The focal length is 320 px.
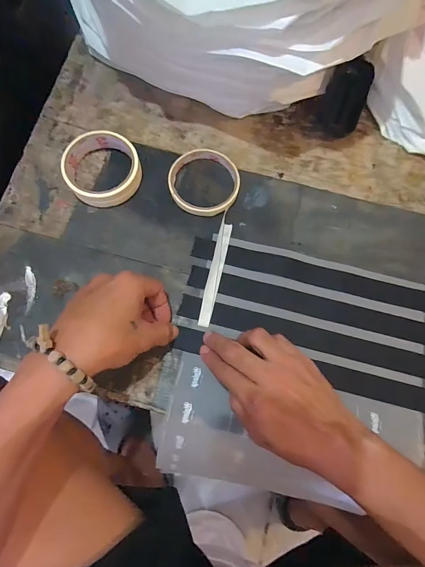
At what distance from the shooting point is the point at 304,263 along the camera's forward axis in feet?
1.250

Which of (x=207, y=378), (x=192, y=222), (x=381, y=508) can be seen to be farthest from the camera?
(x=192, y=222)

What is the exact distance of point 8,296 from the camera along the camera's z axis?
0.351m

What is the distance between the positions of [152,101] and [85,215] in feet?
0.600

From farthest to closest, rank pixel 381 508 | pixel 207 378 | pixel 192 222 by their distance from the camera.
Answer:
1. pixel 192 222
2. pixel 207 378
3. pixel 381 508

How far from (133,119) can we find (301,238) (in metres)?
0.268

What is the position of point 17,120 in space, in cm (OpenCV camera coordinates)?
(-31.1, -26.1, 50.4)

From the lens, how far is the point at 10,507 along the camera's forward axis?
245 mm

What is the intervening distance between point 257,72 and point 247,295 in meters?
0.271

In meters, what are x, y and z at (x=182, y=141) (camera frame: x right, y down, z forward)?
(-0.039, -0.184, 0.409)

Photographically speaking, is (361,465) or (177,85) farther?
(177,85)

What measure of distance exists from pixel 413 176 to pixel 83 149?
423 millimetres

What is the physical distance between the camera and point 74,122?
1.341 feet

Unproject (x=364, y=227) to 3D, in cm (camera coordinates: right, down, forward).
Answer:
(19.1, -7.0, 39.5)

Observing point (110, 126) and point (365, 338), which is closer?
point (365, 338)

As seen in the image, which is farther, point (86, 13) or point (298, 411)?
point (86, 13)

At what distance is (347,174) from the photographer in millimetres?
409

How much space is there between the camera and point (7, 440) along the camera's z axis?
0.705 ft

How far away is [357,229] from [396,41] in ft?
0.818

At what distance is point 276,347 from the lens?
0.295 meters

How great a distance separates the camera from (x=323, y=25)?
287 millimetres

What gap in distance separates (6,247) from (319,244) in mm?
367

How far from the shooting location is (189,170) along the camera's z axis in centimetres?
40.2
